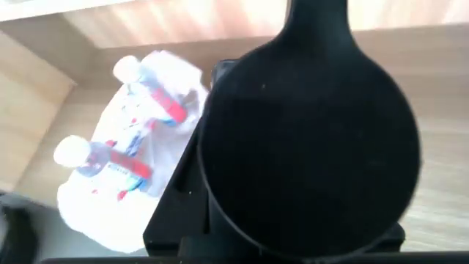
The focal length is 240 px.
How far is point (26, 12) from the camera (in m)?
0.426
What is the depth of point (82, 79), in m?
0.712
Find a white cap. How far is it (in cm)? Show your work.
Location: (72, 152)
Opposite edges: (65, 165), (79, 137)
Size in pixels = sqrt((79 - 65)^2 + (165 - 137)^2) = 31 px
Actual size ≈ 4.2 cm
Distance = focal length * actual size / size in pixels = 240 * 4.2 / 31 = 32.5 cm
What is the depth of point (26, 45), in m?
0.607
